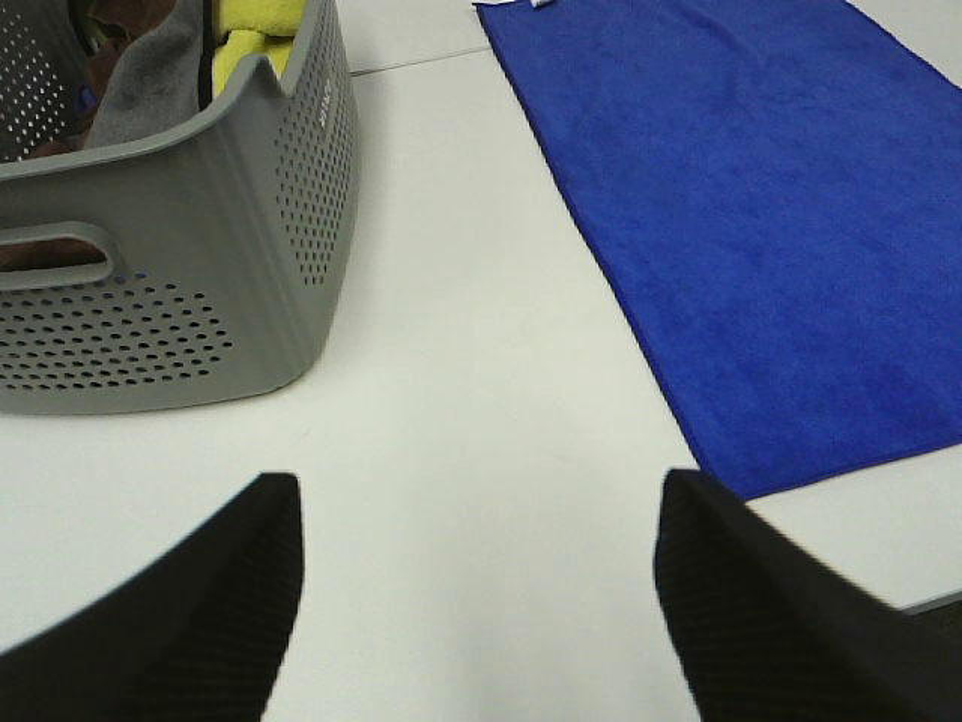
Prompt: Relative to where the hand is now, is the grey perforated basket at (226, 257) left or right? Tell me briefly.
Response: Looks like left.

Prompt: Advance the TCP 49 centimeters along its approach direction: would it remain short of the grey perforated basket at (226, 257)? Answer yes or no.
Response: No.

